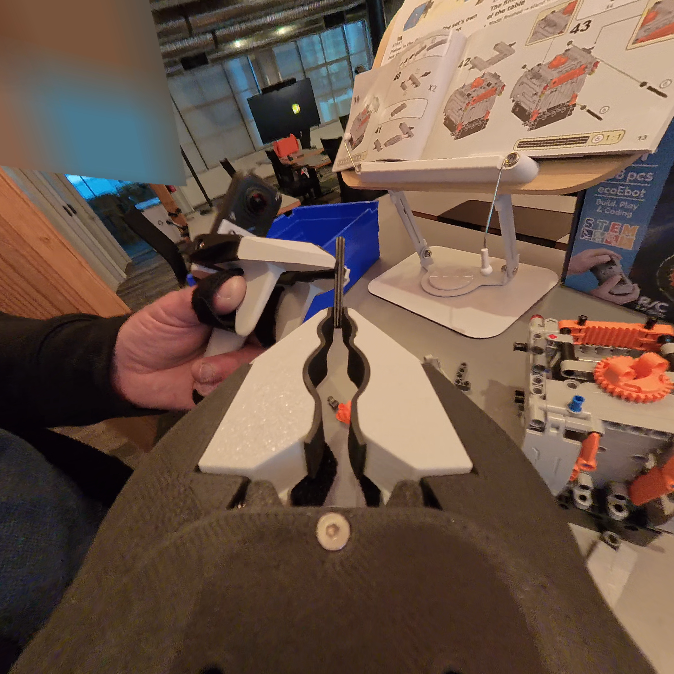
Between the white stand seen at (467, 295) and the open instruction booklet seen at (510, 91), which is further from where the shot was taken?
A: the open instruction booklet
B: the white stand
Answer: B
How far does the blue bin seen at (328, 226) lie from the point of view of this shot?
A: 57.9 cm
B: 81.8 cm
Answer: A
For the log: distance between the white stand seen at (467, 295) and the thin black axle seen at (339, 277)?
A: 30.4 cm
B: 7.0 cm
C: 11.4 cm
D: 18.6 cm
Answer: A
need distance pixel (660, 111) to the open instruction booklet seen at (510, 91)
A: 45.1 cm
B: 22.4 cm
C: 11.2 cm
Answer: C
